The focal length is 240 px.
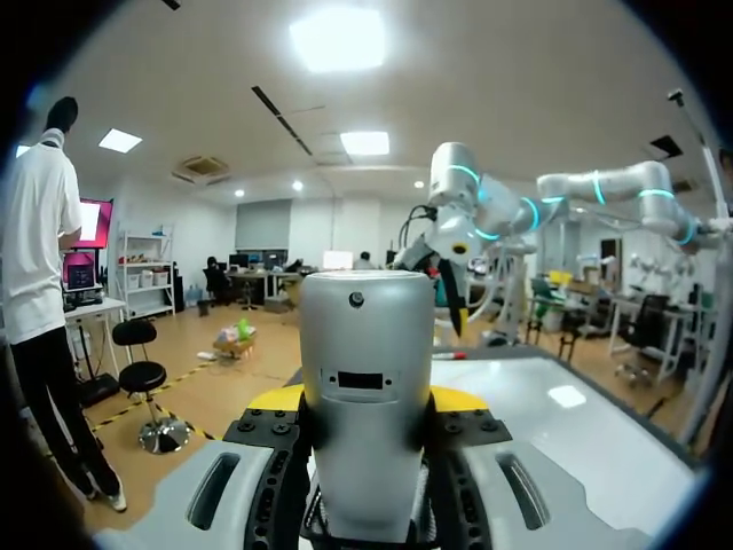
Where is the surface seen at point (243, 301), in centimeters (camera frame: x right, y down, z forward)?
(-286.4, 40.8, 484.6)

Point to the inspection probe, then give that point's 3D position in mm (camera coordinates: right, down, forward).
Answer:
[364,391], at (-2, 34, 72)

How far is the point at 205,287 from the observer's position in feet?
14.889

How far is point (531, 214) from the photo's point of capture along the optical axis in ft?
1.725

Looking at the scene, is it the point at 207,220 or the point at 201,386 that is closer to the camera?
the point at 201,386

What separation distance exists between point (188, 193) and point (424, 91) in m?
4.782

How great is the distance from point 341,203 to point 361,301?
522.9 centimetres

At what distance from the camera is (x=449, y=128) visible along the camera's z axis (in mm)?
2374

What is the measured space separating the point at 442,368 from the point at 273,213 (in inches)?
214.58

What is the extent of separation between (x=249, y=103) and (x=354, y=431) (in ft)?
9.220

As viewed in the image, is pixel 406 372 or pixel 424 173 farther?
pixel 424 173

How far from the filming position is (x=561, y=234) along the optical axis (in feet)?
11.892

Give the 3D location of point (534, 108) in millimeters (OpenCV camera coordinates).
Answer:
(1628, -1765, 1539)

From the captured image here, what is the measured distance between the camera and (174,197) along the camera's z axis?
3.403 metres

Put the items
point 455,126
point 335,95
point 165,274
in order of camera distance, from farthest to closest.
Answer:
point 165,274
point 455,126
point 335,95

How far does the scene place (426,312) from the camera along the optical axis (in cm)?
7.9

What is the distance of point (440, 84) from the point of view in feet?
5.175

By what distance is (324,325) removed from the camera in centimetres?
7.4
